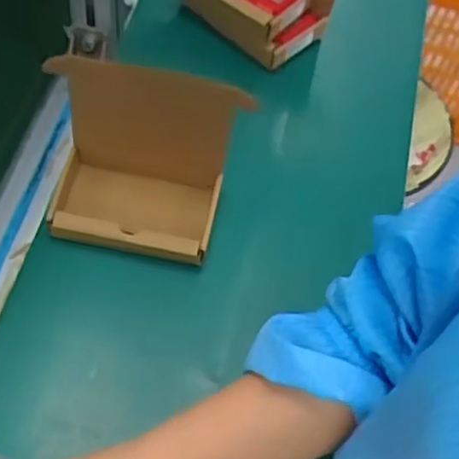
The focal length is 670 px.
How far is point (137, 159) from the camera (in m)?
0.477
